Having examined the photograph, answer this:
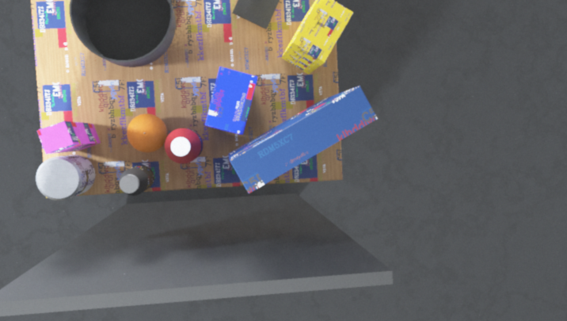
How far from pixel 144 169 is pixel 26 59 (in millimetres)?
1108

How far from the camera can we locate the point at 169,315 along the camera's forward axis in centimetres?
198.6

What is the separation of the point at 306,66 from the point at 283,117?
11.4cm

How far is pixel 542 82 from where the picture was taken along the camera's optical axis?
2.087m

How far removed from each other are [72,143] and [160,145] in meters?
0.187

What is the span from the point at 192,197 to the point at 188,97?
927 millimetres

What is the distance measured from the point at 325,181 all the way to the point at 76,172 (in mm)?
1163

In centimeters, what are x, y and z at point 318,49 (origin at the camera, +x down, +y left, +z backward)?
(-17.9, -5.7, -93.2)

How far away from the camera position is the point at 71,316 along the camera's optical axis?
1953 millimetres

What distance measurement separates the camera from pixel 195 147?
38.12 inches

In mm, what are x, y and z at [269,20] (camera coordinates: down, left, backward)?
(-266, 26, -1099)

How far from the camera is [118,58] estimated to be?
1.073 m

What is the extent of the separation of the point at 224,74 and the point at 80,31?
0.922 feet

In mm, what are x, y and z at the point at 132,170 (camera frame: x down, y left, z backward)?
(17, 255, -979)

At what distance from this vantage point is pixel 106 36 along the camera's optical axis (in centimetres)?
106.9

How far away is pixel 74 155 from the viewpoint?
1.041 metres

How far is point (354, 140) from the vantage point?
202.5 cm

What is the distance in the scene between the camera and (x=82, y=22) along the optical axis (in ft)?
3.423
